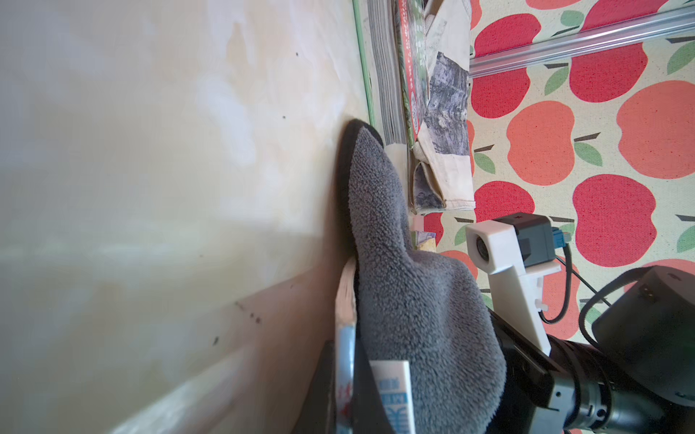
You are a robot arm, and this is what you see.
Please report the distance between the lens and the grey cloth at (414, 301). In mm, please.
102
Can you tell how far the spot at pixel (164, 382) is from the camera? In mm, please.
55
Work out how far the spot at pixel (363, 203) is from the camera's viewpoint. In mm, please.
124
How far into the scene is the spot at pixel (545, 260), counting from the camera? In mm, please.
153
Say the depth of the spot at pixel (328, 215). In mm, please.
132
